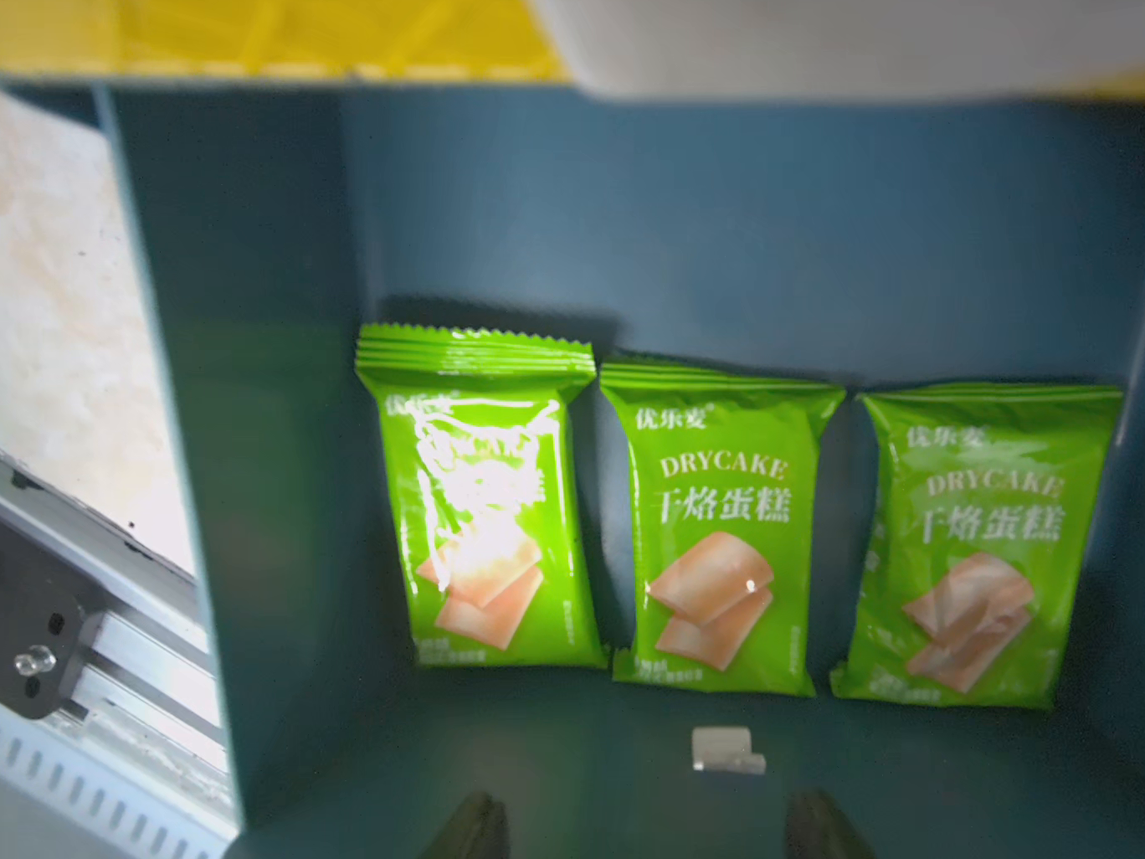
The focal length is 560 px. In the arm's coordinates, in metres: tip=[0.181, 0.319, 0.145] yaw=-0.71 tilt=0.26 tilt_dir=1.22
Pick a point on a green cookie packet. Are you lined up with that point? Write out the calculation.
Green cookie packet: pixel (992, 455)
Going straight down, the gripper lands at: (693, 565)
Gap right in the picture ≈ 0.091 m
Gap up in the picture ≈ 0.039 m
Picture right, in the arm's axes = (cos(yaw), sin(yaw)) = (cos(-0.71), sin(-0.71)) = (0.758, -0.652)
Picture up, in the arm's axes = (-sin(yaw), cos(yaw)) = (0.652, 0.758)
Move = gap right * picture right + gap up * picture up = 0.091 * (0.758, -0.652) + 0.039 * (0.652, 0.758) = (0.094, -0.030) m
New position = tip + move = (0.181, 0.319) + (0.094, -0.030) = (0.275, 0.289) m
Distance to move = sqrt(0.094^2 + (-0.030)^2) = 0.099 m
Lined up (within 0.02 m)? 0.099 >= 0.02, so no
